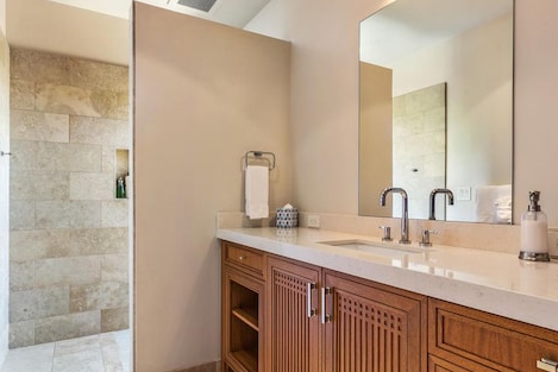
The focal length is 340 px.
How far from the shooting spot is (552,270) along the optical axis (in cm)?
101

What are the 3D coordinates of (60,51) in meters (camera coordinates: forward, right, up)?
(2.92, -1.87, 1.14)

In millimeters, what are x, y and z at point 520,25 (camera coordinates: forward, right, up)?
(1320, 894, 594)

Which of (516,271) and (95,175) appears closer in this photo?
(516,271)

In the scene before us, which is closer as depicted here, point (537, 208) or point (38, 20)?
point (537, 208)

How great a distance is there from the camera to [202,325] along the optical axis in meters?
2.17

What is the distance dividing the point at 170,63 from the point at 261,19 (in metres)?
1.19

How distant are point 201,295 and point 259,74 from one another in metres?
1.56

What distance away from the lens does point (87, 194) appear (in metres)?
3.01

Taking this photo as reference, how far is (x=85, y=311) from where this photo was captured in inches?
115

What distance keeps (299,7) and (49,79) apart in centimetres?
216

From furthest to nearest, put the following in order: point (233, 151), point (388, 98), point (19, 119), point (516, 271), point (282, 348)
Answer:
point (19, 119), point (233, 151), point (388, 98), point (282, 348), point (516, 271)

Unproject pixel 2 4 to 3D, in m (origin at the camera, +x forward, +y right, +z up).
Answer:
(2.42, -1.95, 1.28)

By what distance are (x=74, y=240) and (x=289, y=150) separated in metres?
2.04

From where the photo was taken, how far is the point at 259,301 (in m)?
1.79

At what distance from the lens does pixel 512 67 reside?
1.34 metres

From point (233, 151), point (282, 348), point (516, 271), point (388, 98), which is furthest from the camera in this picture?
point (233, 151)

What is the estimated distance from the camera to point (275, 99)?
2.51 meters

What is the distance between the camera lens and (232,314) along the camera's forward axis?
2.12 metres

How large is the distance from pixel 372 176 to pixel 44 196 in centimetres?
267

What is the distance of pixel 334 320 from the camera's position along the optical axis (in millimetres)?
1286

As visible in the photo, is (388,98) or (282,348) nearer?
(282,348)

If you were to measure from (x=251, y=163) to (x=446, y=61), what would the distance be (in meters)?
1.30
